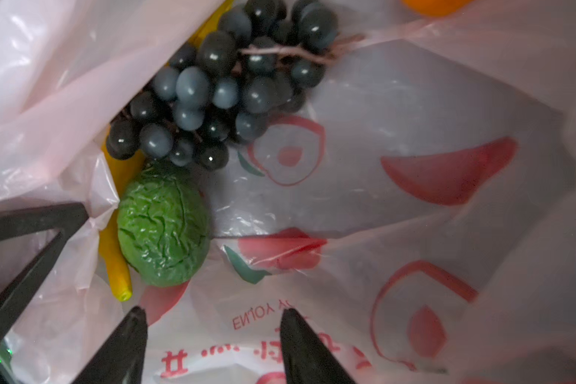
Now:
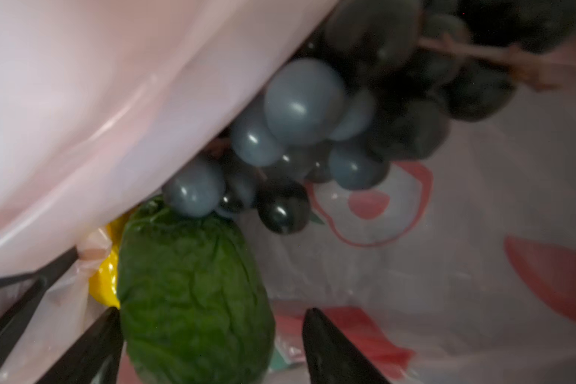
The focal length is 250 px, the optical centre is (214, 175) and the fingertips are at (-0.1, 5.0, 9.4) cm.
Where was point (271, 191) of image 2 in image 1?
[202, 146]
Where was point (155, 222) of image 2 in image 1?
[143, 173]
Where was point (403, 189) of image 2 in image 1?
[309, 141]
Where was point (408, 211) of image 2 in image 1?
[313, 155]
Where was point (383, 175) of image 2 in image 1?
[264, 126]
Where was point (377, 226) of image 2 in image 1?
[297, 169]
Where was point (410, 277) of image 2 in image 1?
[325, 198]
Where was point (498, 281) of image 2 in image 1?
[383, 189]
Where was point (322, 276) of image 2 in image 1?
[269, 210]
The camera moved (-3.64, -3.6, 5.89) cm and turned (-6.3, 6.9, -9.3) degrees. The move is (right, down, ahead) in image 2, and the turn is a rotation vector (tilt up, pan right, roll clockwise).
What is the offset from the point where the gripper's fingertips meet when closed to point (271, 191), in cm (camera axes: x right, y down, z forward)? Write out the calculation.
Same point in image 1: (202, 146)
Lens distortion: small
Without the rotation = (202, 146) rotated by (6.3, -6.9, 9.3) degrees = (178, 113)
Disparity in x = 178 − 271 = -93 px
Pixels from centre = 178 − 214 = -36 px
Depth = (focal length × move right − pixels from centre × move ahead) / disparity = (250 × (-3.64) − (-36) × 5.89) / (-93) = (-910 − (-212.04)) / (-93) = -697.96 / (-93) = 7.5 cm
Right of the camera = (x − centre x) × depth / focal length = (271 − 214) × 7.5 / 250 = 1.7 cm
Down from the camera = (y − centre y) × depth / focal length = (191 − 175) × 7.5 / 250 = 0.5 cm
From the fingertips = (right, down, depth) − fingertips = (1.7, 0.5, 7.5) − (-0.1, 5.0, 9.4) = (1.8, -4.5, -1.9) cm
Between the fingers? no
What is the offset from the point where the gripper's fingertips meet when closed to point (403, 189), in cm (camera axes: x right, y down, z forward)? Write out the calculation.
Same point in image 1: (309, 141)
Lens distortion: small
Without the rotation = (309, 141) rotated by (6.3, -6.9, 9.3) degrees = (284, 128)
Disparity in x = 284 − 403 = -119 px
Pixels from centre = 284 − 214 = 70 px
Depth = (focal length × move right − pixels from centre × move ahead) / disparity = (250 × (-3.64) − 70 × 5.89) / (-119) = (-910 − 412.3) / (-119) = -1322.3 / (-119) = 11.1 cm
Right of the camera = (x − centre x) × depth / focal length = (403 − 214) × 11.1 / 250 = 8.4 cm
Down from the camera = (y − centre y) × depth / focal length = (189 − 175) × 11.1 / 250 = 0.6 cm
From the fingertips = (right, down, depth) − fingertips = (8.4, 0.6, 11.1) − (-0.1, 5.0, 9.4) = (8.5, -4.4, 1.7) cm
Between the fingers? no
